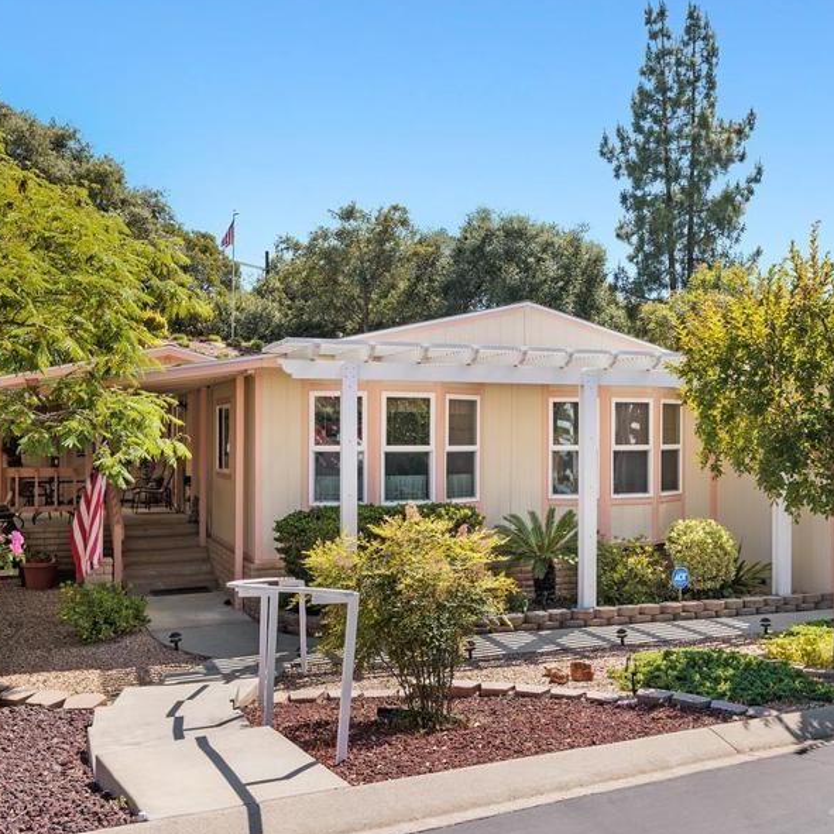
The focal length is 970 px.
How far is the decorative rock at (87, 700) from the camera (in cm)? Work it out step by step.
Opposite edges: (64, 701), (106, 701)
True size ≈ 35.9 cm
Size in the image = 106 - 64 = 42 px
Depth = focal length × true size / size in the image = 970 × 35.9 / 42 = 829.1 cm
